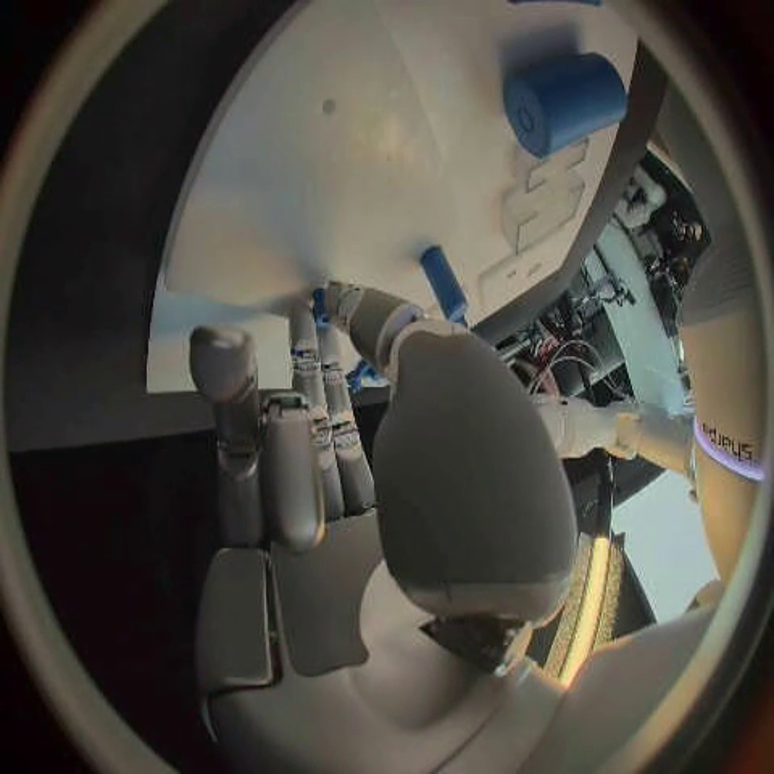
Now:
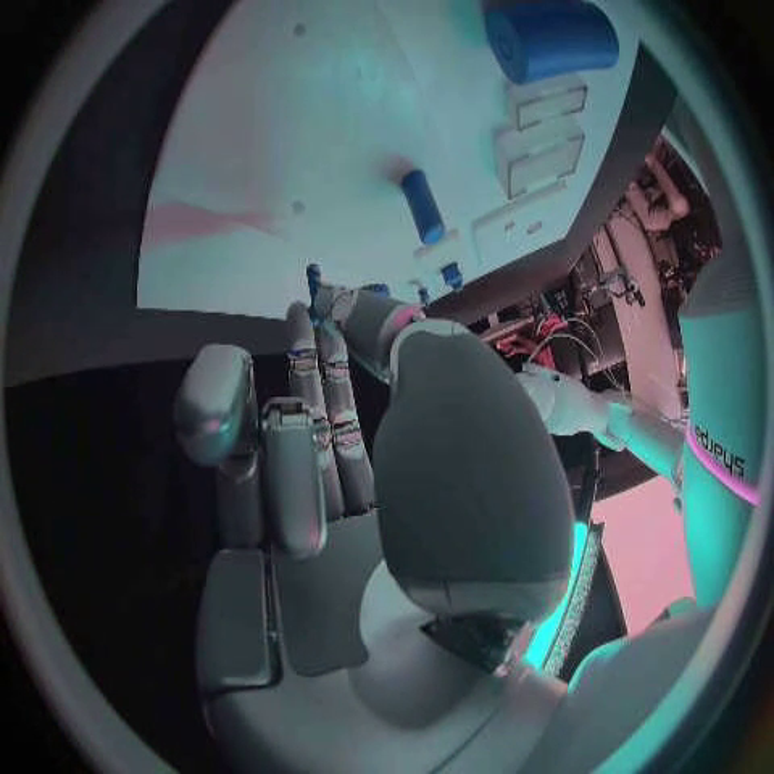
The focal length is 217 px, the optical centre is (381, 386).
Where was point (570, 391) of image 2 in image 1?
[577, 412]
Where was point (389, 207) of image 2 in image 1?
[405, 278]
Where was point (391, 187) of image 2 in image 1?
[409, 263]
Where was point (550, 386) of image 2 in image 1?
[558, 411]
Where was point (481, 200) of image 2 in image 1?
[487, 257]
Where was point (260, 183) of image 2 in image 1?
[282, 269]
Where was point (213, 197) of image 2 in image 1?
[232, 285]
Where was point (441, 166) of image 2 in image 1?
[455, 235]
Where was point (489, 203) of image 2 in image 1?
[494, 257]
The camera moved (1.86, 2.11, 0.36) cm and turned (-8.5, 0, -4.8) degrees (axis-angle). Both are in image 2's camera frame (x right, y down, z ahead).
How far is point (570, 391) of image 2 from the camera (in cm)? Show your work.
Match in image 1: (577, 412)
Lens distortion: too large to triangulate
Depth ≈ 34.6 cm
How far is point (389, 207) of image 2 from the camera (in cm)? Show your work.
Match in image 1: (405, 278)
Lens distortion: too large to triangulate
Depth ≈ 14.0 cm
